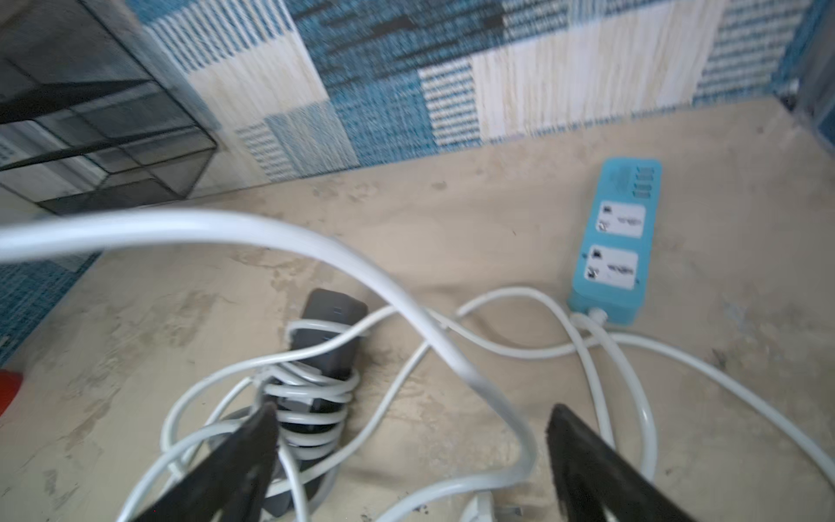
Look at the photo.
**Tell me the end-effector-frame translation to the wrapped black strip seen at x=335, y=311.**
0.072 metres to the left, 0.071 metres down, 0.155 metres forward

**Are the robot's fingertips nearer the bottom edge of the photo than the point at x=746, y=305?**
yes

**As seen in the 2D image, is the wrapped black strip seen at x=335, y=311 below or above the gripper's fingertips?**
above

